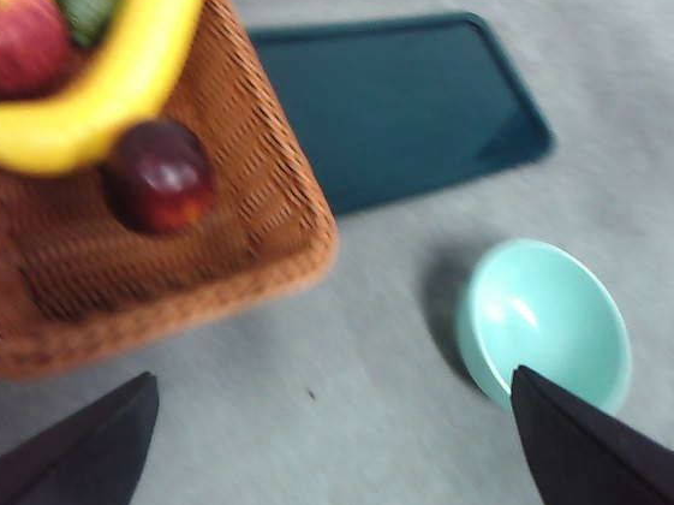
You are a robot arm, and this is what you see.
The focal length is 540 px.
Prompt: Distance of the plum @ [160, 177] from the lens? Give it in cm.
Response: roughly 28.7 cm

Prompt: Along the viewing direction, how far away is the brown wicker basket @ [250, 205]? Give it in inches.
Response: roughly 13.8 in

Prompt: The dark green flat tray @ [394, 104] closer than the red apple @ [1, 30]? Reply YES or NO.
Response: NO

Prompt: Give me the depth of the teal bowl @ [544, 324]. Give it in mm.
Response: roughly 420 mm

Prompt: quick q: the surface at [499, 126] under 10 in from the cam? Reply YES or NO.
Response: NO

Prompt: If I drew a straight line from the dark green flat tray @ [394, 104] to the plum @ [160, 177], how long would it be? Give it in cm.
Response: roughly 23.4 cm

